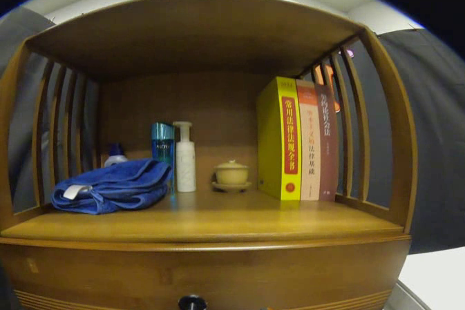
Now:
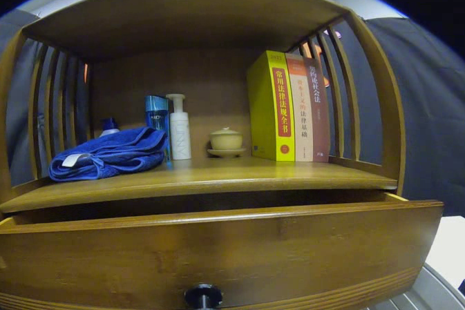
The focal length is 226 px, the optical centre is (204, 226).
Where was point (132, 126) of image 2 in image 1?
[137, 154]
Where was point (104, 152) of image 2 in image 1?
[105, 186]
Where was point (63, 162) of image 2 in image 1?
[65, 193]
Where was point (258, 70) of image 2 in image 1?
[267, 98]
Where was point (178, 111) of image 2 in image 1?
[184, 140]
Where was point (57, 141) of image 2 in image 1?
[61, 164]
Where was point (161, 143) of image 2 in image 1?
[164, 177]
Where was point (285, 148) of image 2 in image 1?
[290, 187]
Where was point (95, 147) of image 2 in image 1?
[96, 179]
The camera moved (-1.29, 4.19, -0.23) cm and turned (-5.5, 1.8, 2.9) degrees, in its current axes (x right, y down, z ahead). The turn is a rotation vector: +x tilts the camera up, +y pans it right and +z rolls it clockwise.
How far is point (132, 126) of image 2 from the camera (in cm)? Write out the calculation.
Match in image 1: (137, 154)
Lens distortion: too large to triangulate
Estimated depth ≈ 55.7 cm
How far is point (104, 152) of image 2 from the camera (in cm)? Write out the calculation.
Match in image 1: (105, 186)
Lens distortion: too large to triangulate
Estimated depth ≈ 33.2 cm
